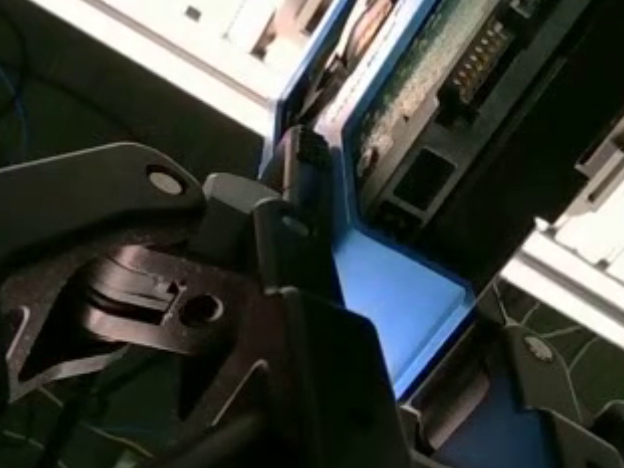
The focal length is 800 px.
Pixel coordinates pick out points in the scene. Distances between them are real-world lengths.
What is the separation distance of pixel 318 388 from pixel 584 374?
1.565m

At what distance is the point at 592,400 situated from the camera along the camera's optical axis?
1.563 meters

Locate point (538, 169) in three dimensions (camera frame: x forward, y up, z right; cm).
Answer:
(13.1, 1.0, 3.7)

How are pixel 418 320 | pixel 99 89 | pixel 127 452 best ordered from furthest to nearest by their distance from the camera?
pixel 127 452 > pixel 99 89 > pixel 418 320

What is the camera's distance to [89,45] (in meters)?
1.286

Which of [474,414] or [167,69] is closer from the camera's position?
[474,414]

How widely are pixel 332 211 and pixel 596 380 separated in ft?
5.024

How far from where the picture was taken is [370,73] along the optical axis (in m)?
0.171

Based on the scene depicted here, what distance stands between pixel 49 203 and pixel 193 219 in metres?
0.022

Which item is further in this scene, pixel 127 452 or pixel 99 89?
pixel 127 452

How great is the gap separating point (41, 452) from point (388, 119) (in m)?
1.649

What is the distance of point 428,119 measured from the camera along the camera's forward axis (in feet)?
0.432

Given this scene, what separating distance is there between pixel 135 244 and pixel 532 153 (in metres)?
0.066

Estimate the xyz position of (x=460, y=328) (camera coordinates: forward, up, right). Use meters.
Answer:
(0.137, -0.016, 0.026)

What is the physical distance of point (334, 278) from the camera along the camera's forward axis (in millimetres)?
112

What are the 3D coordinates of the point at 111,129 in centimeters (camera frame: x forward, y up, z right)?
(134.7, 17.6, -34.0)

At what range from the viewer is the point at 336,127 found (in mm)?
170

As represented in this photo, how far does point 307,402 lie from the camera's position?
82 millimetres

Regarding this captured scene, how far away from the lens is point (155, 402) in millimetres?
1542

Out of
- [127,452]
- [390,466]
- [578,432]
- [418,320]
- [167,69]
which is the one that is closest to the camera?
[390,466]

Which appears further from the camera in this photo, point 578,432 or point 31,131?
point 31,131

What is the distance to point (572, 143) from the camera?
0.421 ft

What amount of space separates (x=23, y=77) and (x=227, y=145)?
0.354 m
